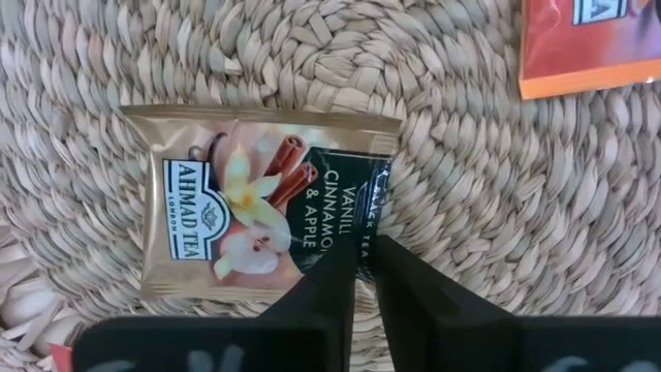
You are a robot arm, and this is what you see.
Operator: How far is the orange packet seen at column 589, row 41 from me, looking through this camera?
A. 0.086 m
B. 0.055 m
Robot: A
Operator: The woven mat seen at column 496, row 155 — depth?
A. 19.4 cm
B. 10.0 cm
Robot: B
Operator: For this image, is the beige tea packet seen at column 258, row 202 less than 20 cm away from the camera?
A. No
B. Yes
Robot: B
